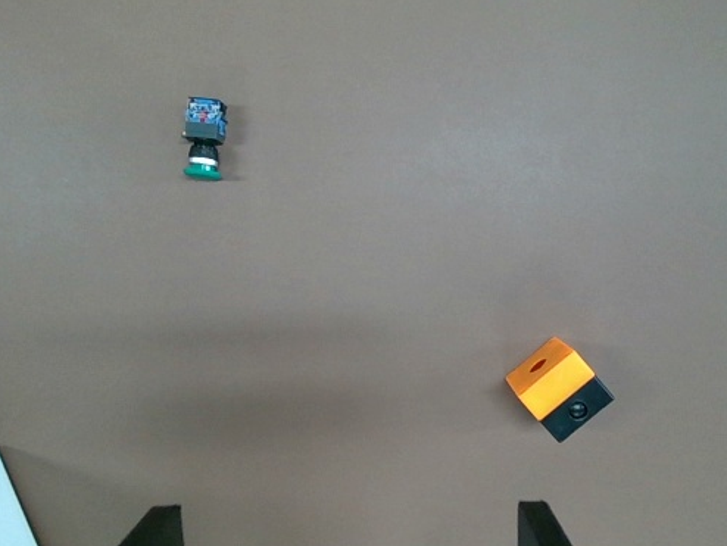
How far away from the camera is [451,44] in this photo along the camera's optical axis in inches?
23.49

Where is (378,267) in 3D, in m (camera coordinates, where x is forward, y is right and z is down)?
(0.622, 0.017, -0.006)

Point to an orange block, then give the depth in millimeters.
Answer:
(557, 387), 543 millimeters

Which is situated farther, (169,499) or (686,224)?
(169,499)

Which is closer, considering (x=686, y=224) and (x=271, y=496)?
(x=686, y=224)

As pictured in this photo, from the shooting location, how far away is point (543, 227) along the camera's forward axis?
1.987 ft

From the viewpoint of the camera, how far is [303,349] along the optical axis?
0.635 m

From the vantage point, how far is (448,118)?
0.603 m

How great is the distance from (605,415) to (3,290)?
27.15 inches

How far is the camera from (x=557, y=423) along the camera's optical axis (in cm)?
54.7

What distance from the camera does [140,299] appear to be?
642 mm

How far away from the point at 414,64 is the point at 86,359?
0.487 meters

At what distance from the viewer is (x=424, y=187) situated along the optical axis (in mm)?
611

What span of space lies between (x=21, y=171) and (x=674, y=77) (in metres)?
0.702

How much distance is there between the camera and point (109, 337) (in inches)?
25.52

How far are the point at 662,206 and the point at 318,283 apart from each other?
37.8 cm

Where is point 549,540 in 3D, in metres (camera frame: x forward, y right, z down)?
(0.122, 0.042, 0.060)
